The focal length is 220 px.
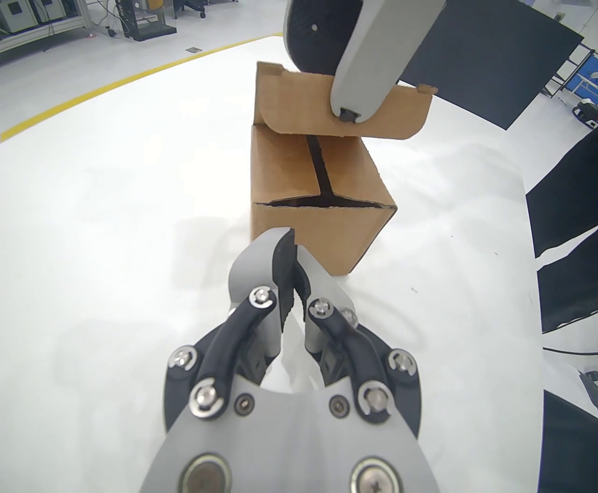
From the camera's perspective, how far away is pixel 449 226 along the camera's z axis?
24.9 centimetres

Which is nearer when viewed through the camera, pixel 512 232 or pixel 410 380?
pixel 410 380

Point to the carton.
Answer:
(317, 195)

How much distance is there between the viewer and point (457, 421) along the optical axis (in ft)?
0.477

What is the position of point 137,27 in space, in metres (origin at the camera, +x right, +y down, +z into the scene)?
(-1.460, -2.099, 1.890)

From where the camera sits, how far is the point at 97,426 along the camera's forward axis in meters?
0.118

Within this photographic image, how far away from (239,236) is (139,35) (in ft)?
9.867

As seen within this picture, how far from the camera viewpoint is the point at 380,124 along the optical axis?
0.345 ft

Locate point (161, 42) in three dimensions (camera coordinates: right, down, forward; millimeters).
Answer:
(-1262, -2008, 1996)

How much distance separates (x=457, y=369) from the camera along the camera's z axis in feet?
0.541

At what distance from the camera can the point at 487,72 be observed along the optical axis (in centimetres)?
73.1

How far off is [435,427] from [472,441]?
0.030 m

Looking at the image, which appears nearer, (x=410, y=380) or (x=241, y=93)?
(x=410, y=380)

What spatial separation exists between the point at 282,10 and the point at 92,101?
15.829 ft

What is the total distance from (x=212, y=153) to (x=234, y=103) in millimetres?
121

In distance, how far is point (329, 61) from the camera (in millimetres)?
100

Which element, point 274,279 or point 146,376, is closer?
point 274,279

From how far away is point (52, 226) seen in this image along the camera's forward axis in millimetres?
181
